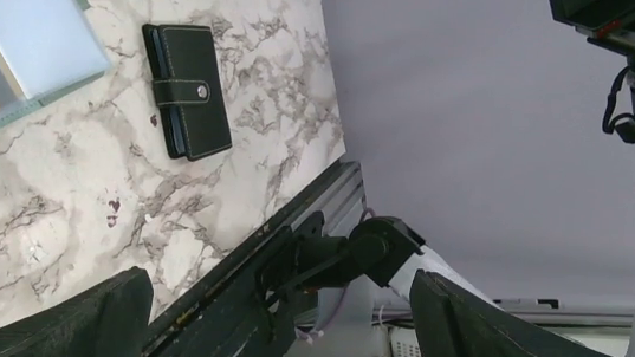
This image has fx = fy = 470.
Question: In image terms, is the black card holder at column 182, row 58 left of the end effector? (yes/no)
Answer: yes

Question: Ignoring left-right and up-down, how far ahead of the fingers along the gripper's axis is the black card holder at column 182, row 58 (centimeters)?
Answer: about 25.0 centimeters

